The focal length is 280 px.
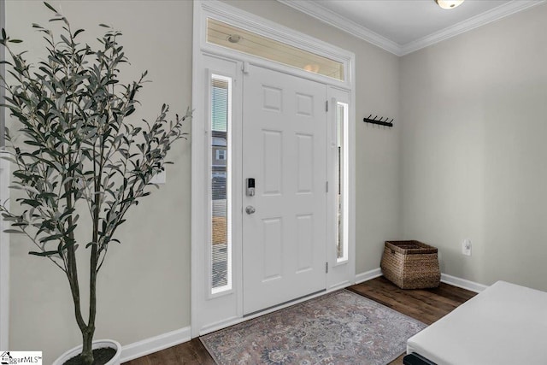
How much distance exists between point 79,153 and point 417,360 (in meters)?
1.78

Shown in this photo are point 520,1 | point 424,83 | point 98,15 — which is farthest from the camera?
point 424,83

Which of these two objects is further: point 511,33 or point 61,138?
point 511,33

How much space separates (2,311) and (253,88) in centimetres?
212

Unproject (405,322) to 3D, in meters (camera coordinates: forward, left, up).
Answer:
(2.29, -1.08, -1.14)

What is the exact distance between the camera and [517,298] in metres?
1.56

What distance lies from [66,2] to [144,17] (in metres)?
0.43

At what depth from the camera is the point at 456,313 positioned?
1.43 metres

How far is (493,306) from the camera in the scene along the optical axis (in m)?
1.48

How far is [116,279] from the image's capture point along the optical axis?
1813 mm

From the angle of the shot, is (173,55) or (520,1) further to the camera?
(520,1)

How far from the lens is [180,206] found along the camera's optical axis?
2043mm

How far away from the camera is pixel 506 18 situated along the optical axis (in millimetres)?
2705

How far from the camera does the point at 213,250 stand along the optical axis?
7.34 feet

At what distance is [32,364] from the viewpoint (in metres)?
1.49

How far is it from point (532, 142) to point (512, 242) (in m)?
0.95

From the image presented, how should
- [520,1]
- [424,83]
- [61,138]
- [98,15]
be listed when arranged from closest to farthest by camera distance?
1. [61,138]
2. [98,15]
3. [520,1]
4. [424,83]

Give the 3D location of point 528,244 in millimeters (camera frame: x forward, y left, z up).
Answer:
(2588, -2351, -567)

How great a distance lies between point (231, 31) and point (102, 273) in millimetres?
2020

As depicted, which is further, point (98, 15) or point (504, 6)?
point (504, 6)

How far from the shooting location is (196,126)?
82.0 inches

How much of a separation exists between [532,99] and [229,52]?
108 inches

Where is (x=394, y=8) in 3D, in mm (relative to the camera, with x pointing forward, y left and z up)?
(2713, -1168, 1685)
